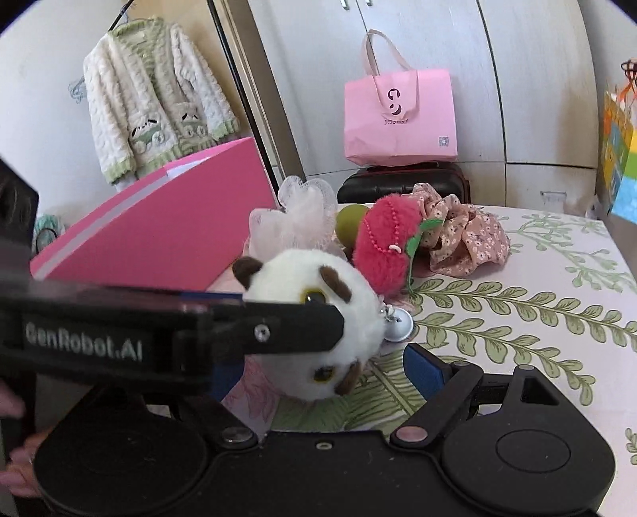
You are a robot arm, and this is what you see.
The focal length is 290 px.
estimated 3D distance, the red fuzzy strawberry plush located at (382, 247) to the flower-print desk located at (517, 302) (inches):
4
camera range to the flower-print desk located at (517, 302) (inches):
7
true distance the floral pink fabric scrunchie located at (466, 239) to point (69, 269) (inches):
11
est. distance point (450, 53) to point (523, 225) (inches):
28
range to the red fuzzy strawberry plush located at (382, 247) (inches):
7
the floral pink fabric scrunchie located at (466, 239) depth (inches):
7
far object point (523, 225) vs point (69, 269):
point (523, 225)
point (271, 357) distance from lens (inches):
5
